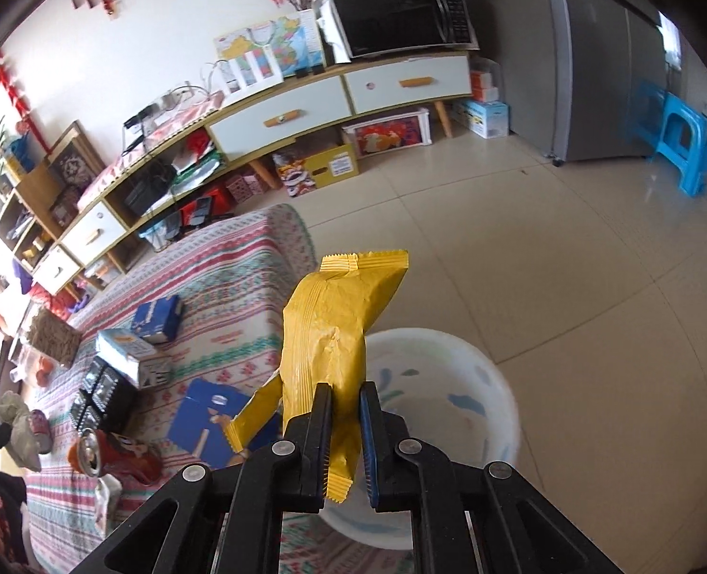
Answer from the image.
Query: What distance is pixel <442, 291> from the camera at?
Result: 633mm.
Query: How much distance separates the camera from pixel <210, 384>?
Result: 234mm.
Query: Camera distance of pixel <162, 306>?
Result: 315mm.
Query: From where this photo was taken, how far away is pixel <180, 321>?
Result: 319mm.
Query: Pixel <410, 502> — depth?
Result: 59mm.
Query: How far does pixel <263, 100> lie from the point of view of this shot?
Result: 792mm.
